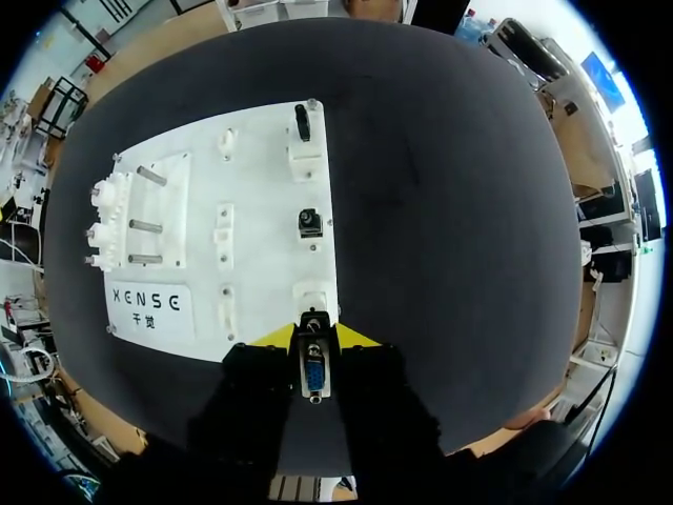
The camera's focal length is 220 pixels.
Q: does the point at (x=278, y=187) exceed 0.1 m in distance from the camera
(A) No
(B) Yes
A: (B) Yes
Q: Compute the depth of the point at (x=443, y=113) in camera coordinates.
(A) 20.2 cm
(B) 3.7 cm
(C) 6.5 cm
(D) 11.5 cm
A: (A) 20.2 cm
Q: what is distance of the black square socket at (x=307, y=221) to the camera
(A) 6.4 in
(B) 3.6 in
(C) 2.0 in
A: (A) 6.4 in
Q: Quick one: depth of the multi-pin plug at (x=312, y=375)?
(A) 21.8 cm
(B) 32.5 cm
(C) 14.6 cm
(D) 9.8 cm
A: (D) 9.8 cm
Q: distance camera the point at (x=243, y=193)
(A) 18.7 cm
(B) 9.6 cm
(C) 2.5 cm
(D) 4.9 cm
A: (A) 18.7 cm
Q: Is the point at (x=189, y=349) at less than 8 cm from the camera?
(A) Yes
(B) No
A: (B) No
